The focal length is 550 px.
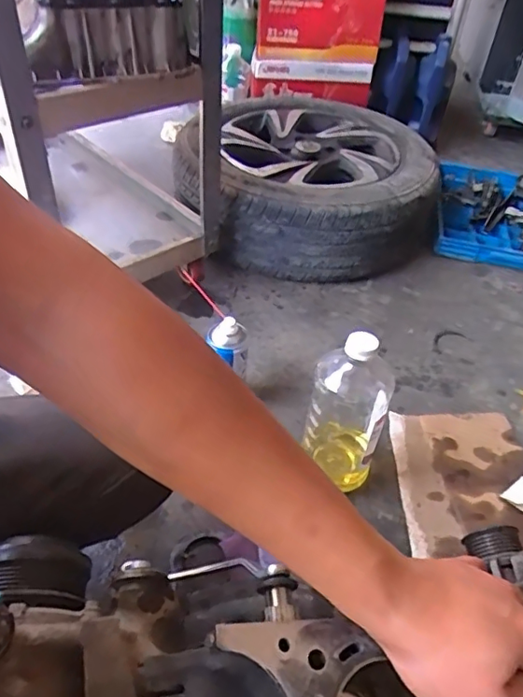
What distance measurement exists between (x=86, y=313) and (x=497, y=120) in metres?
1.89

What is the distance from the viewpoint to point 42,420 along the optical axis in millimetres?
519

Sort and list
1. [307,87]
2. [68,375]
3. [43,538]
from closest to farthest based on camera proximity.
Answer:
[68,375] → [43,538] → [307,87]

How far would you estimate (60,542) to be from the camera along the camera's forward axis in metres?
0.49

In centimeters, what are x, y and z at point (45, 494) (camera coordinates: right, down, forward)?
(-19.1, 12.9, 48.7)

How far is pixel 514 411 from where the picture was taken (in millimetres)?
1008

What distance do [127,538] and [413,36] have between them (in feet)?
5.47

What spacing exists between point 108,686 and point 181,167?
1.10 m

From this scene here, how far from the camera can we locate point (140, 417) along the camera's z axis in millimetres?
270

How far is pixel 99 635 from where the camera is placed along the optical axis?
41.7 cm

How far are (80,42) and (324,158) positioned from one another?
68.9cm

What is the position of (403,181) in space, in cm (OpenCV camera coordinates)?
(31.0, -36.3, 120.3)

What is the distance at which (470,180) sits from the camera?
1.61 meters

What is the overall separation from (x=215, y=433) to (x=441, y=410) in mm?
814

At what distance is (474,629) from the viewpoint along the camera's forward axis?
314mm

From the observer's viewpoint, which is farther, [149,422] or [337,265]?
[337,265]

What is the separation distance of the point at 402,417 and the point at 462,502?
0.579ft

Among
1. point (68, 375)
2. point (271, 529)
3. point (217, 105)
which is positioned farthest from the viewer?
point (217, 105)

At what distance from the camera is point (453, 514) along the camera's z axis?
847 millimetres

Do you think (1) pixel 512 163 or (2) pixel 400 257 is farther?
(1) pixel 512 163

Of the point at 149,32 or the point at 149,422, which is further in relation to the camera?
the point at 149,32

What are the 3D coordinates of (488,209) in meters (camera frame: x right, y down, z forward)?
(0.595, -0.363, 1.445)

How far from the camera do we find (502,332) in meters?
1.17
